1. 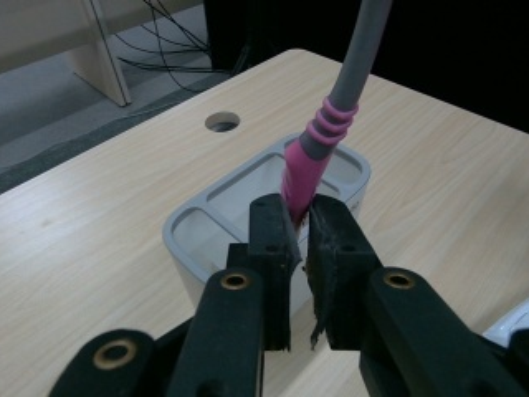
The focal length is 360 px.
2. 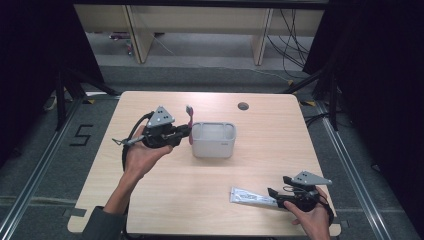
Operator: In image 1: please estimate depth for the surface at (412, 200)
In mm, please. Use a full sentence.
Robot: The surface at (412, 200) appears at a camera distance of 395 millimeters.
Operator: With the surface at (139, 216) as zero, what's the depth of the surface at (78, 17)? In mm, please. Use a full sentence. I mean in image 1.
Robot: Along the optical axis, the surface at (78, 17) lies beyond the surface at (139, 216) by 1078 millimeters.
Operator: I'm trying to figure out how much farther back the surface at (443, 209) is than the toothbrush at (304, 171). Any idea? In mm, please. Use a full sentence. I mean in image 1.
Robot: With the toothbrush at (304, 171) set to zero depth, the surface at (443, 209) sits at 292 millimeters.
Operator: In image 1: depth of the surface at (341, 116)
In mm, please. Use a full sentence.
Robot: Seen from the camera, the surface at (341, 116) lies at a depth of 82 millimeters.
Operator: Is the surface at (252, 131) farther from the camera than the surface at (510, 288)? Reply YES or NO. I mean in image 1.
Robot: YES
